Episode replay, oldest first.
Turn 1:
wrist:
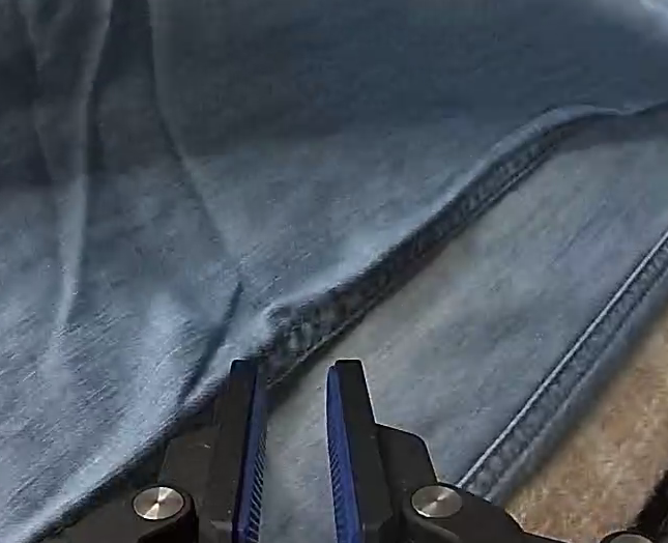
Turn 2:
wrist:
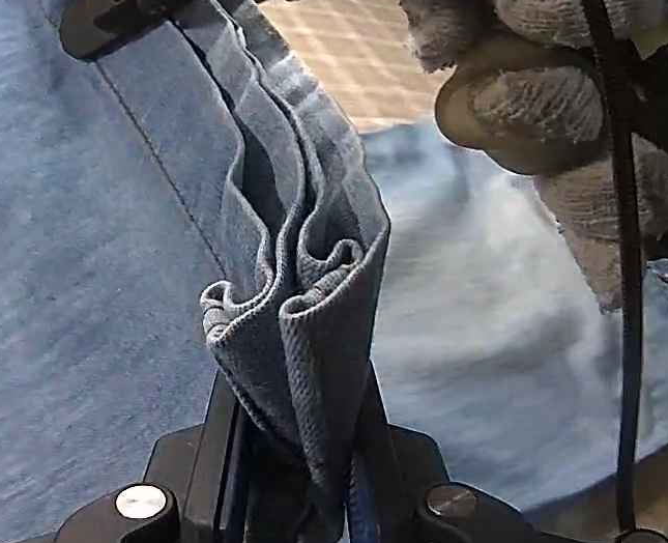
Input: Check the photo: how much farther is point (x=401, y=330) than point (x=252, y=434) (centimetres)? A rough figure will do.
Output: by 16 cm
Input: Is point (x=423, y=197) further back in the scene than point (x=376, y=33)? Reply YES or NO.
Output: NO
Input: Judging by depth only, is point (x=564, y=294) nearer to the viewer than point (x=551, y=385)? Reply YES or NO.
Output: NO
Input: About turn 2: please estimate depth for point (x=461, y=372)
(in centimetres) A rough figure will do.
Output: 26 cm, roughly.
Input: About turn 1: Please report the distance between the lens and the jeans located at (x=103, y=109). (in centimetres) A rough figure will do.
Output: Looks like 16 cm.
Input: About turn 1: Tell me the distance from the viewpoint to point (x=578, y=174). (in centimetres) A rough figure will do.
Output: Maybe 21 cm.
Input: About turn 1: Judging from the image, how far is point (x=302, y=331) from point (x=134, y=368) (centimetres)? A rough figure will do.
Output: Close to 4 cm.
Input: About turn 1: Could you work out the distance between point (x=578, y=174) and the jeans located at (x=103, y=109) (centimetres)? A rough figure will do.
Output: Just about 16 cm.
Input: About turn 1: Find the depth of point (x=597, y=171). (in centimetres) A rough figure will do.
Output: It's roughly 21 cm from the lens.
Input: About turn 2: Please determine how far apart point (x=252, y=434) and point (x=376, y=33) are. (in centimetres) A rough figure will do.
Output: That's roughly 55 cm.
